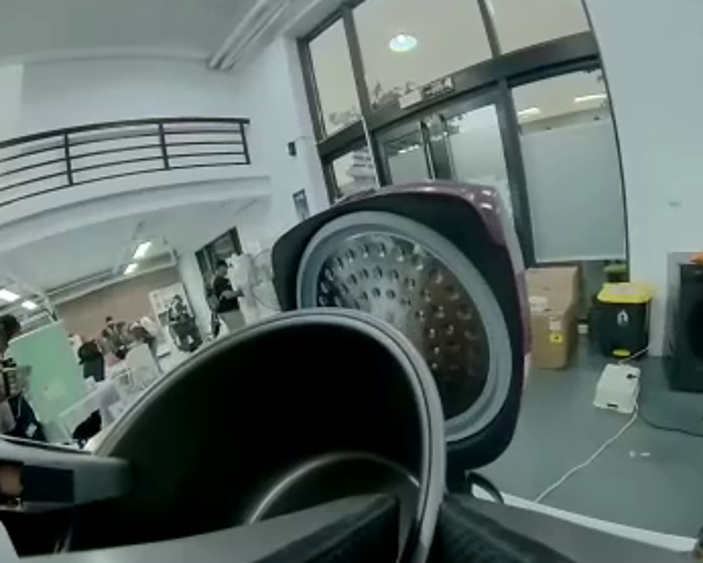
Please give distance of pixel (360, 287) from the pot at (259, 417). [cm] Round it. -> approximately 14 cm
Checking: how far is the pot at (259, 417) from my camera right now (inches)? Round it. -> approximately 7 in
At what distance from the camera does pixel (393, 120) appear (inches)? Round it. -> approximately 135 in
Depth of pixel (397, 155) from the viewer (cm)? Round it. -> approximately 355 cm
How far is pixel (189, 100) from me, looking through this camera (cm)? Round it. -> approximately 417 cm
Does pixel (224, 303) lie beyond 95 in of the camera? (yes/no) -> yes
